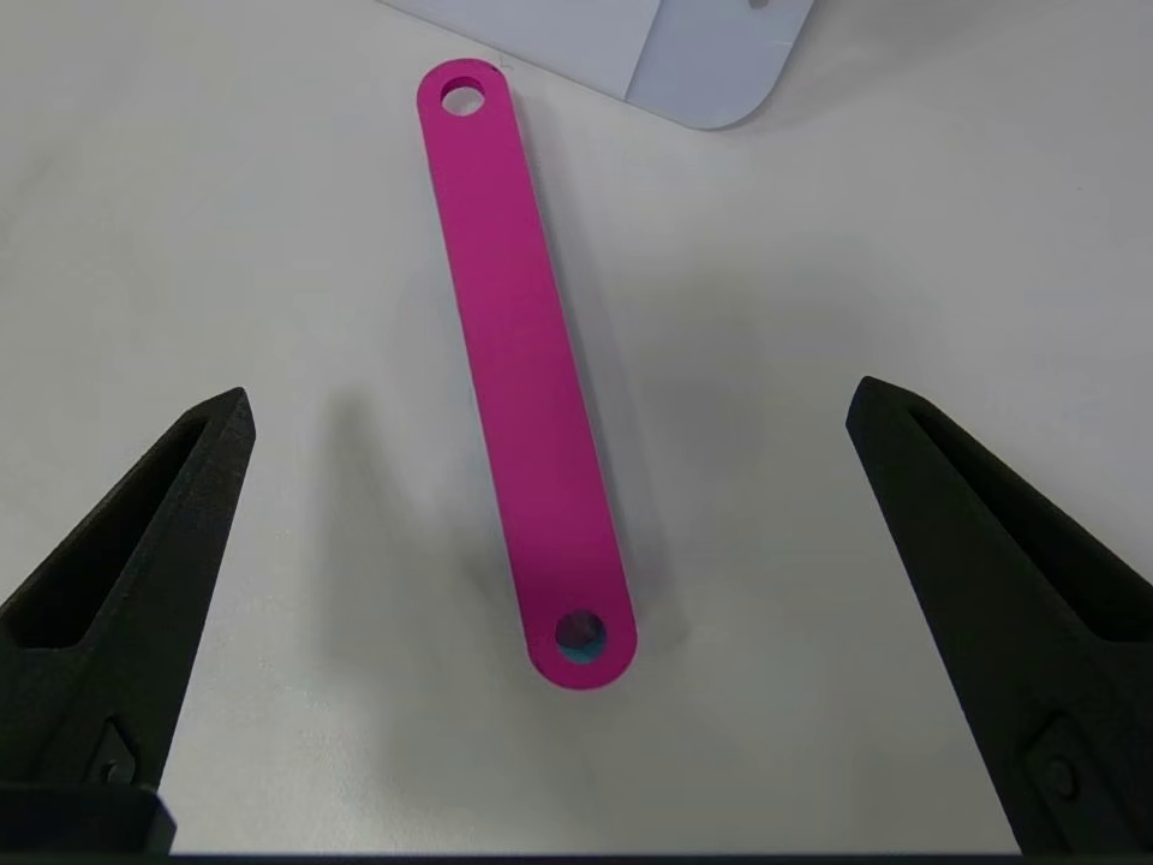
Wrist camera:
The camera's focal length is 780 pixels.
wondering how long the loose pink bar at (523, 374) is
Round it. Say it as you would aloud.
five inches

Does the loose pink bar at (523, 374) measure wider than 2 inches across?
no

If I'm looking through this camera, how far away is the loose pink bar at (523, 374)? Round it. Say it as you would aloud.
six inches

